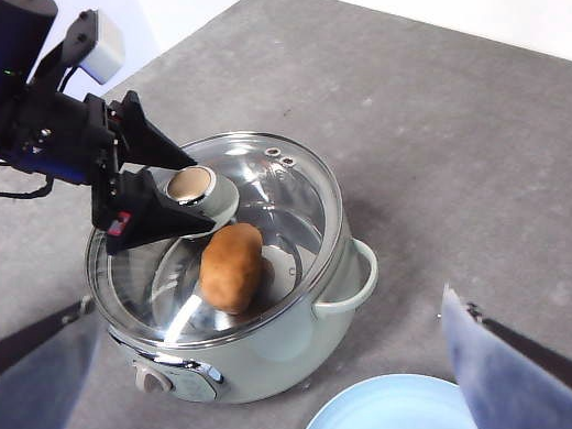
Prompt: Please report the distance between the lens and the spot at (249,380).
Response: roughly 16.6 inches

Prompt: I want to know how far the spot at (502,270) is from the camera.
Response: roughly 20.1 inches

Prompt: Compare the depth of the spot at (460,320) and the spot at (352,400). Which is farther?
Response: the spot at (352,400)

